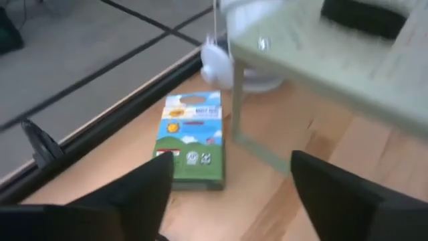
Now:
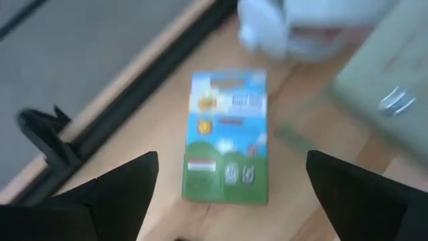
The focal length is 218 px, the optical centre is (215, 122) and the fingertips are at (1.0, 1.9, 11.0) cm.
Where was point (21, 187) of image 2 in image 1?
[10, 177]
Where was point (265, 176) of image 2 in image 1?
[220, 158]
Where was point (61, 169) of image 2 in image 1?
[48, 162]
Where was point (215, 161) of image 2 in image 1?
[178, 149]
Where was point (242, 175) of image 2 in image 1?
[201, 158]
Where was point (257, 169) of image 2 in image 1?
[214, 153]
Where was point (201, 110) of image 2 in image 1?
[171, 117]
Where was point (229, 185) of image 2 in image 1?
[189, 165]
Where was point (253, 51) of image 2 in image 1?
[212, 80]
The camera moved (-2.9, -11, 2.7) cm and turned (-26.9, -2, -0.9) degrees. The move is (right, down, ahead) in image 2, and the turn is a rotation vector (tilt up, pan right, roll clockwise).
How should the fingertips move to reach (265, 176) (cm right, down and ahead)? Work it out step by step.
Match in image 1: (220, 158)
Lens distortion: small
Without the rotation = (220, 158) rotated by (26.9, 2, 0.9) degrees = (228, 53)
Shift in y = 53 - 176 = -123 px
Pixels from centre = 53 - 122 = -69 px
Depth = (focal length × move down - pixels from centre × move ahead) / shift = (218 × (-11) - (-69) × 2.7) / (-123) = (-2398 - (-186.3)) / (-123) = -2211.7 / (-123) = 18.0 cm
Right of the camera = (x - centre x) × depth / focal length = (265 - 215) × 18.0 / 218 = 4.1 cm
Down from the camera = (y - centre y) × depth / focal length = (176 - 122) × 18.0 / 218 = 4.5 cm
From the fingertips = (right, down, depth) - fingertips = (4.1, 4.5, 18.0) - (1.0, 1.9, 11.0) = (3.1, 2.6, 7.0) cm
Between the fingers? no
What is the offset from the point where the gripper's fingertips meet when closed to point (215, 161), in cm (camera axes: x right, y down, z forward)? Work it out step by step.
Match in image 1: (178, 149)
Lens distortion: small
Without the rotation = (178, 149) rotated by (26.9, 2, 0.9) degrees = (185, 43)
Shift in y = 43 - 161 = -118 px
Pixels from centre = 43 - 122 = -79 px
Depth = (focal length × move down - pixels from centre × move ahead) / shift = (218 × (-11) - (-79) × 2.7) / (-118) = (-2398 - (-213.3)) / (-118) = -2184.7 / (-118) = 18.5 cm
Right of the camera = (x - centre x) × depth / focal length = (215 - 215) × 18.5 / 218 = 0.0 cm
Down from the camera = (y - centre y) × depth / focal length = (161 - 122) × 18.5 / 218 = 3.3 cm
From the fingertips = (right, down, depth) - fingertips = (0.0, 3.3, 18.5) - (1.0, 1.9, 11.0) = (-1.0, 1.4, 7.5) cm
Between the fingers? no
